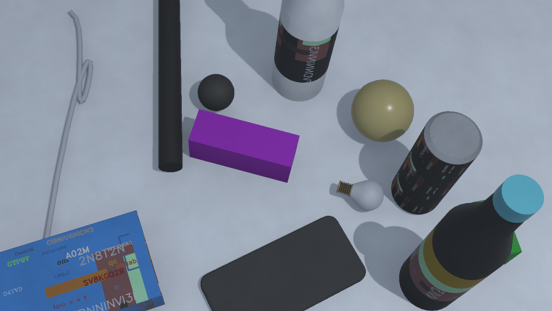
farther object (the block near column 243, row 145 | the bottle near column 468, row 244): The block.
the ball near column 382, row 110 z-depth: 27 in.
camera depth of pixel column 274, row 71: 29 in.
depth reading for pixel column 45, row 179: 27 in.
